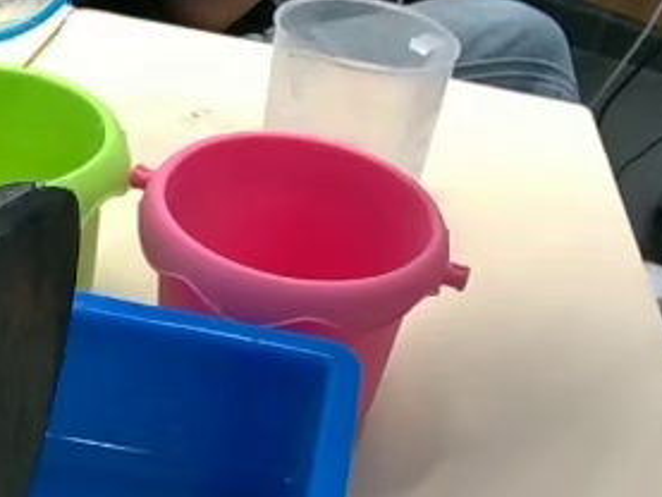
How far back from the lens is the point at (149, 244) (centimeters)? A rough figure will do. It's roughly 30 cm from the lens.
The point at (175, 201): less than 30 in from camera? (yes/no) yes
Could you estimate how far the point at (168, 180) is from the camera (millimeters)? The camera is 310 mm from the point at (168, 180).
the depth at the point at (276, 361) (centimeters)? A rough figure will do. That's 27 cm.
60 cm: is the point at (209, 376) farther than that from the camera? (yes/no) no
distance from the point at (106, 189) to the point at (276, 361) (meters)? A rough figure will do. Around 0.09 m.
